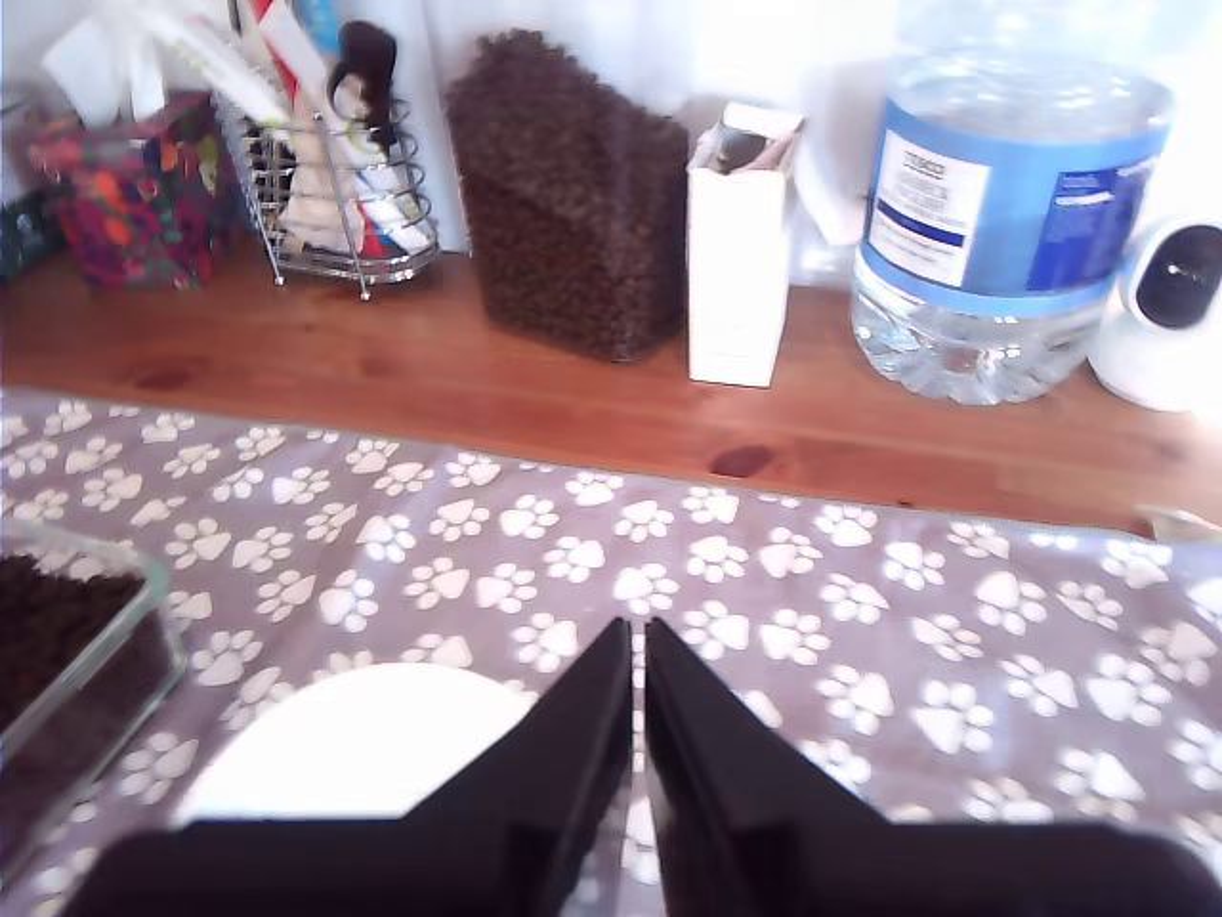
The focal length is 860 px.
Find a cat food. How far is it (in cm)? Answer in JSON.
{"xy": [575, 180], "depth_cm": 54.8}
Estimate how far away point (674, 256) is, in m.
0.59
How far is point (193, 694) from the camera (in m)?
0.40
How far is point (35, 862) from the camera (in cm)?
34.4
